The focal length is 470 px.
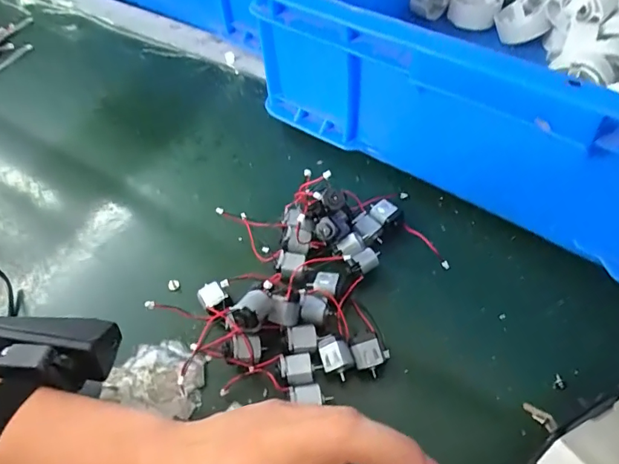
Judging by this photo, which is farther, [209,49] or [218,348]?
[209,49]

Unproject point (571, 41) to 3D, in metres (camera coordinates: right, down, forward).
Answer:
(0.227, -0.165, 0.411)

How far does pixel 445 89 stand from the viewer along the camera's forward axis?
0.298 metres

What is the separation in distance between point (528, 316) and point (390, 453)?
0.606ft

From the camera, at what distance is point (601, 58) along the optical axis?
0.392 m

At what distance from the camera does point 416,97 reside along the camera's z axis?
32.1cm

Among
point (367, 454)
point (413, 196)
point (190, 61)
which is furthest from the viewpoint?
point (190, 61)

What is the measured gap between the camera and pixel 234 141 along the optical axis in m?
0.449

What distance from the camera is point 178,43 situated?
565 millimetres

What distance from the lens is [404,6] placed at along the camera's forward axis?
21.22 inches

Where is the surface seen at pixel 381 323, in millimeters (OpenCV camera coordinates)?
(49, 62, 324)

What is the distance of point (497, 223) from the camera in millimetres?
363

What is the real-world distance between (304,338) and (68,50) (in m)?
0.506

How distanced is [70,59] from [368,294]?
0.510 m

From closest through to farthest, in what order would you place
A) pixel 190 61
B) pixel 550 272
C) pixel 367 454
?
pixel 367 454 < pixel 550 272 < pixel 190 61

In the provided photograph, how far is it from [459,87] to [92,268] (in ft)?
1.000

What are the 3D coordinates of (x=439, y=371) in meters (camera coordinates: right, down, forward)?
(0.085, 0.091, 0.309)

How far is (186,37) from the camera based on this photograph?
1.769ft

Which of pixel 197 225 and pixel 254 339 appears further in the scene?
pixel 197 225

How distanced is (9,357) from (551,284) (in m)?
0.342

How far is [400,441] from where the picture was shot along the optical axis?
184 mm

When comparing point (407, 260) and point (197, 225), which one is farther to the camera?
point (197, 225)

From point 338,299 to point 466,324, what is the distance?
0.289 ft
